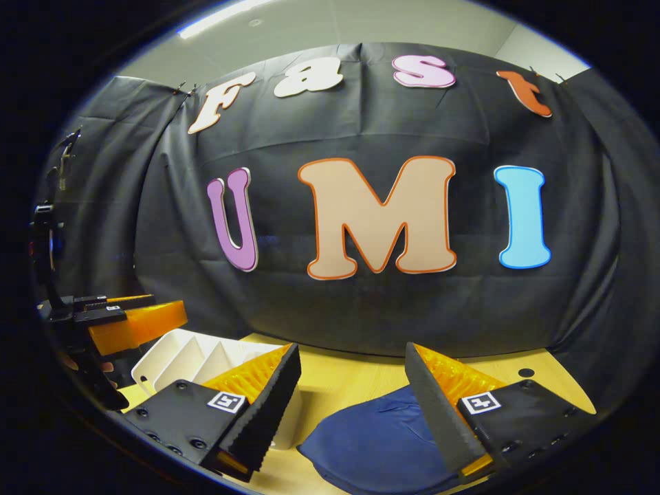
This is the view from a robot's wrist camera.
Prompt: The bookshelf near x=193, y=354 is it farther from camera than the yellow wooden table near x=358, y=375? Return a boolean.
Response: False

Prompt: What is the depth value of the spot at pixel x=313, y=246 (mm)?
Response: 550

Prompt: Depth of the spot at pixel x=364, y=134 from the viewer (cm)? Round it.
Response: 49

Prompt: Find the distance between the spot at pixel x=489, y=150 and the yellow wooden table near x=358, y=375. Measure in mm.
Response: 805

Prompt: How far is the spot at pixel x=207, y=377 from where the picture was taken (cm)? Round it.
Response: 33

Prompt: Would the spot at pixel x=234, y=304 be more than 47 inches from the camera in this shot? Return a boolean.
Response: False

